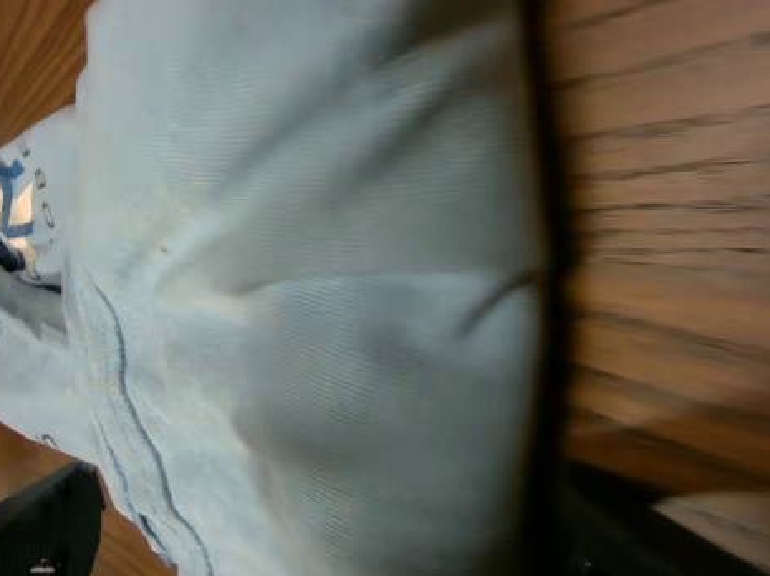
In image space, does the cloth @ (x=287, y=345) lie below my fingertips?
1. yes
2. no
2

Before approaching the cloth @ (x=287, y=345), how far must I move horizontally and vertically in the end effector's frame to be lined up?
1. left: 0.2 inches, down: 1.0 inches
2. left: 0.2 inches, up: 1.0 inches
2

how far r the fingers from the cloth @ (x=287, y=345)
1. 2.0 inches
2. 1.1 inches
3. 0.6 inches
2

